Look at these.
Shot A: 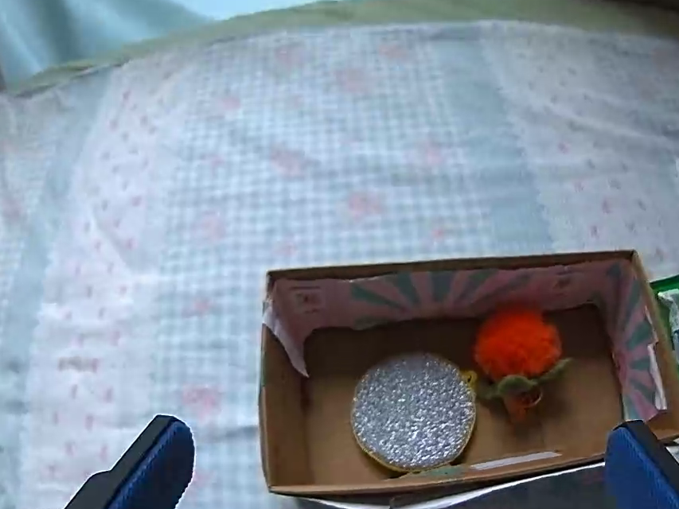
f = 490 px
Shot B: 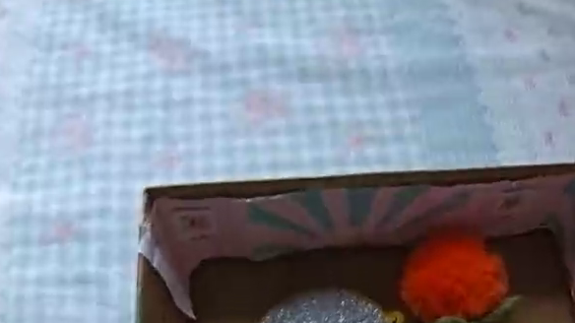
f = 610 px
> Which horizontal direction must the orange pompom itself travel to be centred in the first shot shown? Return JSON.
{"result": "left"}
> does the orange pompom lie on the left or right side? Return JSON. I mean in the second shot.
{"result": "right"}
